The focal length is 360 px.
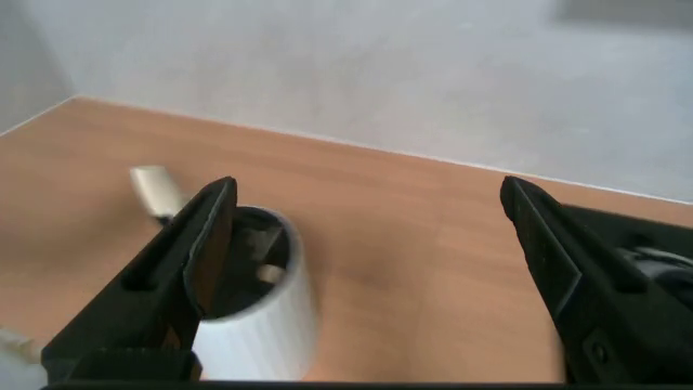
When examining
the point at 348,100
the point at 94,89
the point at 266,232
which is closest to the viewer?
the point at 266,232

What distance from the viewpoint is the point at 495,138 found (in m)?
0.672

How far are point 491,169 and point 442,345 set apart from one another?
38.6 centimetres

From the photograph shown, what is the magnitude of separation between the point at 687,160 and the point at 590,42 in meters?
0.271

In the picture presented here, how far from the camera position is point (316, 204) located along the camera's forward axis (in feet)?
2.323

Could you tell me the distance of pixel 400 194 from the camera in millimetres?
691

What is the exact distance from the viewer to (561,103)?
1.946 ft

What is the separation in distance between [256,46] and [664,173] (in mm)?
797

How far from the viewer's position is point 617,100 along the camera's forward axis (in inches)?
22.10

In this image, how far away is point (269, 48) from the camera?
28.42 inches

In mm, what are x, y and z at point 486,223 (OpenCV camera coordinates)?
(256, 49, 637)

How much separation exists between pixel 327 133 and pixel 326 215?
0.218m

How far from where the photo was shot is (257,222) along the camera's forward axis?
0.400 meters

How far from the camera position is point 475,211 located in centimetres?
65.0

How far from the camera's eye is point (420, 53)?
0.621 metres

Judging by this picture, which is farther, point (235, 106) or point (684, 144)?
point (235, 106)

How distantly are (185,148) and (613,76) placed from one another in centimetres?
85.1

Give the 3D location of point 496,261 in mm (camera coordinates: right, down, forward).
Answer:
(254, 108, 590)

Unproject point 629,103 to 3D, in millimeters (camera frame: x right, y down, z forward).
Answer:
(455, -150, 559)

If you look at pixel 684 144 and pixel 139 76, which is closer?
pixel 684 144

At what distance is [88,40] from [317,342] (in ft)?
3.108

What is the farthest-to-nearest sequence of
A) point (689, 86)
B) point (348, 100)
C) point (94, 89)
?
1. point (94, 89)
2. point (348, 100)
3. point (689, 86)
